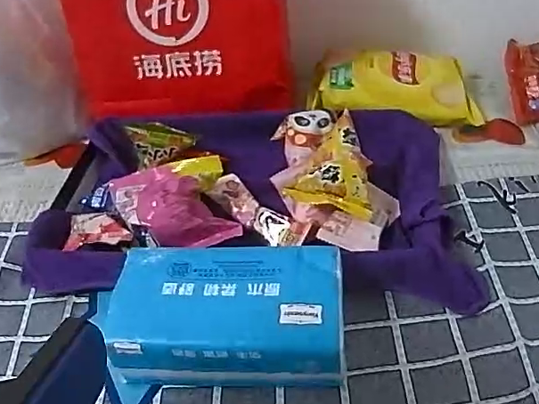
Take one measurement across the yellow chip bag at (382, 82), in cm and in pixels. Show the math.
Actual size ~ 16.9 cm
Endpoints: (318, 73), (469, 95)
Size in the image = sqrt((469 - 318)**2 + (95 - 73)**2) = 153 px
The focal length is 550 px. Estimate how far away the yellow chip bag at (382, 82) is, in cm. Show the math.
Distance = focal length * actual size / size in the image = 550 * 16.9 / 153 = 60.8 cm
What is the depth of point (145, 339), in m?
0.318
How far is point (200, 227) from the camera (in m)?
0.417
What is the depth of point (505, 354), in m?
0.357
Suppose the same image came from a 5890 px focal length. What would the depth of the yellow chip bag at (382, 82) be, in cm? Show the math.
Distance = focal length * actual size / size in the image = 5890 * 16.9 / 153 = 650.6 cm
